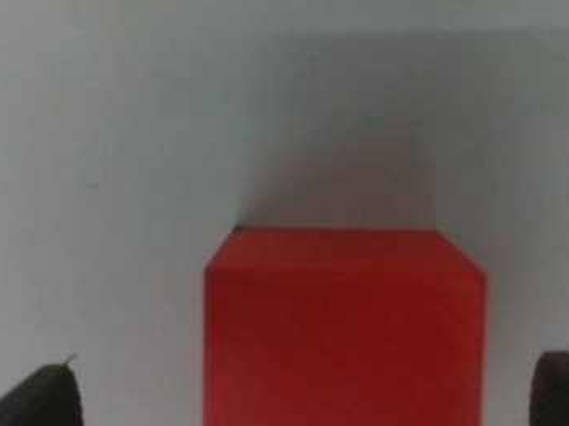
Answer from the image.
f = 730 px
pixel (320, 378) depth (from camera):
133 mm
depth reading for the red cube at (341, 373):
132 mm
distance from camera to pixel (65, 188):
172 mm
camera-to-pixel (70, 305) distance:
176 mm
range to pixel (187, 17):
168 mm
